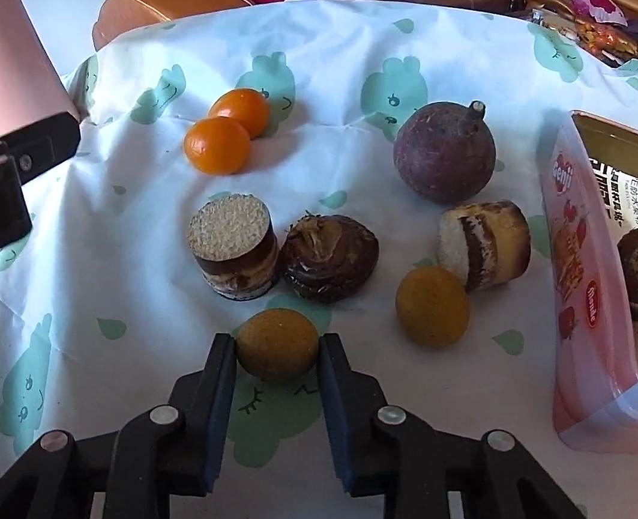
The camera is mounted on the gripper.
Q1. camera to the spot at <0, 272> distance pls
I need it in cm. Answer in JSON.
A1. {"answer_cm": 16.4}

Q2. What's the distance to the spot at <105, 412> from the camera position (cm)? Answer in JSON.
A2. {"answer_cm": 11.3}

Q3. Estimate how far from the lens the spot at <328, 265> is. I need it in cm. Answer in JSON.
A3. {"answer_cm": 13.4}

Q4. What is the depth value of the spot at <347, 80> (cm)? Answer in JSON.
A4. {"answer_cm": 21.8}

